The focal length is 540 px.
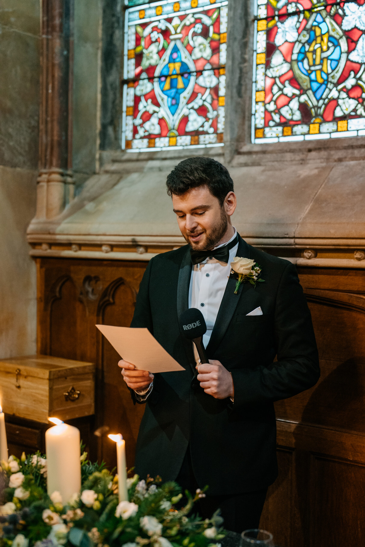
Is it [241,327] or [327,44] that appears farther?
[327,44]

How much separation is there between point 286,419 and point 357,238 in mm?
964

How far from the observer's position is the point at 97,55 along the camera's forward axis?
11.7 ft

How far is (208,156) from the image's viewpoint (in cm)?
317

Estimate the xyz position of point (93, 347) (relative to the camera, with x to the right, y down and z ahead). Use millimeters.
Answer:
(-551, 461, 3334)

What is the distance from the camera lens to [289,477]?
103 inches

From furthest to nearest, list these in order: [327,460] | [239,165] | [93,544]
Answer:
1. [239,165]
2. [327,460]
3. [93,544]

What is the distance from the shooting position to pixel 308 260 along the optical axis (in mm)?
2477

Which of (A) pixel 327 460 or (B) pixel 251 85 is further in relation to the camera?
(B) pixel 251 85

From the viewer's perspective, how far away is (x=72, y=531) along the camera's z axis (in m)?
0.95

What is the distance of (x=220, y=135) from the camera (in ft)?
10.4

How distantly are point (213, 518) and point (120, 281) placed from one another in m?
2.26

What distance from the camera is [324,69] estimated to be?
2.86 m

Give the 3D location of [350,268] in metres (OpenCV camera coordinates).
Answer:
(0.75, -0.02, 2.40)

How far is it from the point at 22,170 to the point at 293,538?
2588 millimetres

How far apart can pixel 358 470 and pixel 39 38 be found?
3085 millimetres

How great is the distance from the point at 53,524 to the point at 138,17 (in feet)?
10.8

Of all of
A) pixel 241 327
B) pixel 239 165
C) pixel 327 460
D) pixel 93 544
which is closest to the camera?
pixel 93 544

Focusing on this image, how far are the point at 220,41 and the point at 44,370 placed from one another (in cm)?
216

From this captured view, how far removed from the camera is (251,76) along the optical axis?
3049 mm

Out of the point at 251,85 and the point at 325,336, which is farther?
the point at 251,85

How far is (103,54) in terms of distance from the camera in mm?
3574

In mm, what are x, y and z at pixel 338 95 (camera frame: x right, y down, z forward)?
(818, -937, 2812)
